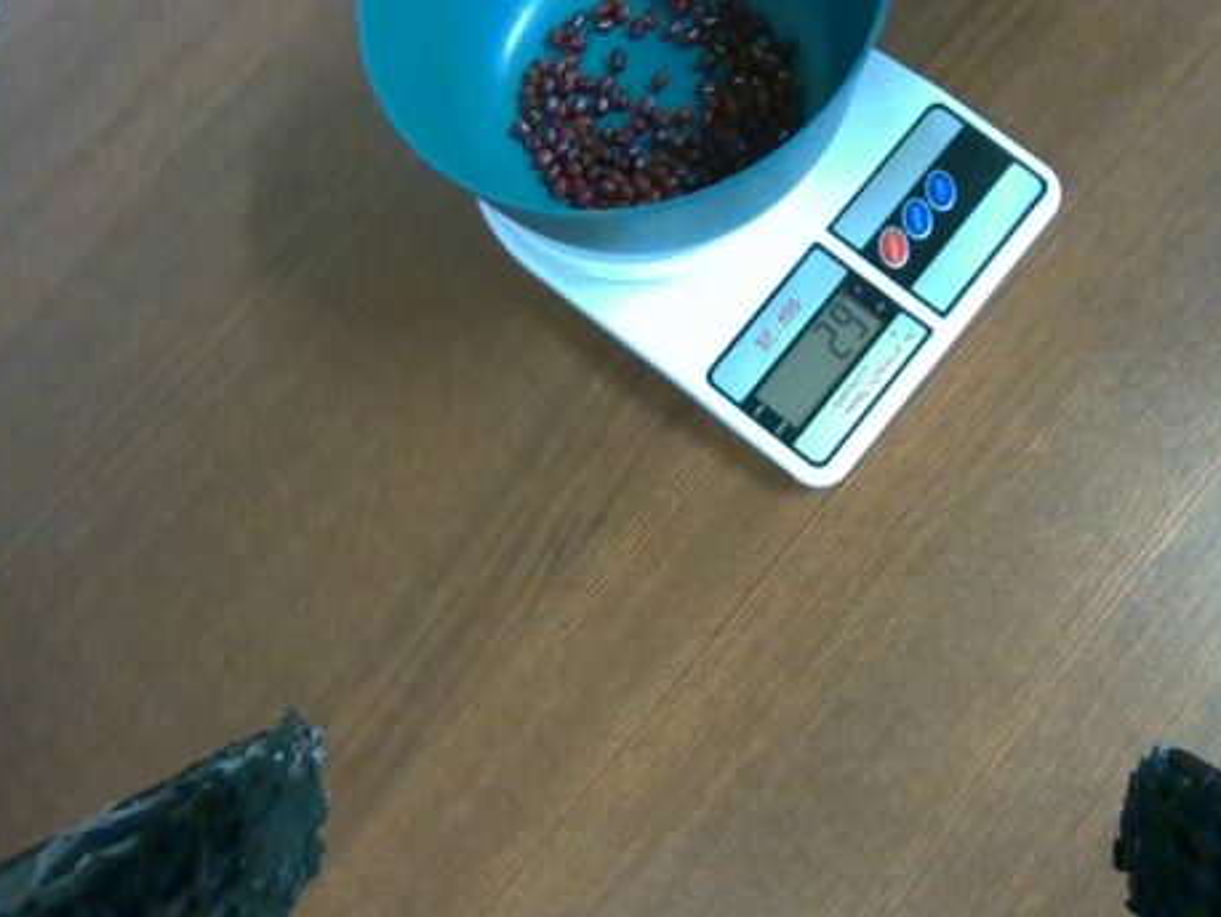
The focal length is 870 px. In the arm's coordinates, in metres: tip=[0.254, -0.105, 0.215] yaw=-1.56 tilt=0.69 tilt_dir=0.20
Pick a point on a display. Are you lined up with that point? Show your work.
Display: at (833, 342)
Where the gripper would land if lowered vertically: (825, 713)
Error right in the picture ≈ 0.005 m
Error up in the picture ≈ 0.134 m
Picture right, in the arm's axes = (cos(yaw), sin(yaw)) = (cos(-1.56), sin(-1.56)) = (0.011, -1.000)
Picture up, in the arm's axes = (-sin(yaw), cos(yaw)) = (1.000, 0.011)
Move = error right × picture right + error up × picture up = 0.005 × (0.011, -1.000) + 0.134 × (1.000, 0.011) = (0.134, -0.004) m
New position = tip + move = (0.254, -0.105) + (0.134, -0.004) = (0.388, -0.109) m
Length of the move = √(0.134² + (-0.004)²) = 0.134 m
Lined up (within 0.02 m)? 0.134 ≥ 0.02, so no
